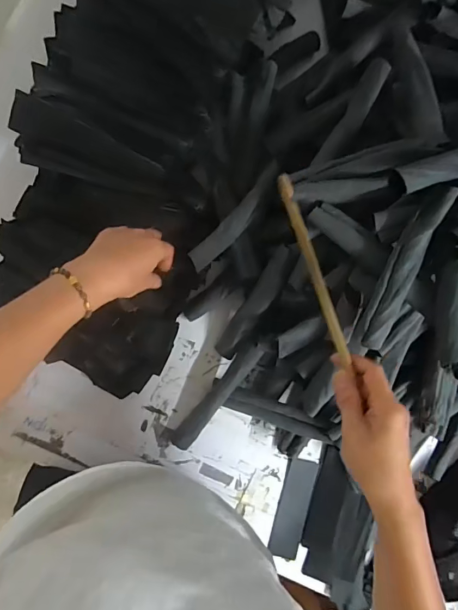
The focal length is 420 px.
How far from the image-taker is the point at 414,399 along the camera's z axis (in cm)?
56.5

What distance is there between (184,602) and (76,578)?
6.4 cm

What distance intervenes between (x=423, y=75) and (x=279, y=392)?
1.466ft

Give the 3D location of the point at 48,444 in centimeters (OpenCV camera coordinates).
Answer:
(-26.1, 20.3, 60.5)

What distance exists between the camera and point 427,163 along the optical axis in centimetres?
43.6

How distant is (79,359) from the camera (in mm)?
581

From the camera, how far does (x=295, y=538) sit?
2.122 ft

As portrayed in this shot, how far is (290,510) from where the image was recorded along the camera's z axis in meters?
0.650

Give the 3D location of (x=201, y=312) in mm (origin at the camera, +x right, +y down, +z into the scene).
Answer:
(-40, 11, 617)

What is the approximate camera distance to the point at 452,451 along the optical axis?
2.110 ft

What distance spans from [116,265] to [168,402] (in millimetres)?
265

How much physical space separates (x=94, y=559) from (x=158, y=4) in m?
0.569

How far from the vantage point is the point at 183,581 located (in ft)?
0.837

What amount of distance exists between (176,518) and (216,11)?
1.833 ft

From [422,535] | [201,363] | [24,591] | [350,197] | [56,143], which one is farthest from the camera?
[201,363]

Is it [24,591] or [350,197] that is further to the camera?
[350,197]

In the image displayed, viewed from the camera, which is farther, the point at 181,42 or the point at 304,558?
the point at 304,558

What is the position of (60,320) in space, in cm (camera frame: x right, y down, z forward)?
(-16.2, 1.5, 40.6)

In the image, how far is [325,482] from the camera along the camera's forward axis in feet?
2.150

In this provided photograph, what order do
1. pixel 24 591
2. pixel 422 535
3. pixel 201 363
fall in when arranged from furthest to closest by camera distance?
pixel 201 363, pixel 422 535, pixel 24 591

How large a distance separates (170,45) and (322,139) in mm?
222

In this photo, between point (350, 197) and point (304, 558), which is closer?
point (350, 197)

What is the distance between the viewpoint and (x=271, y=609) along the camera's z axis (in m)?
0.265
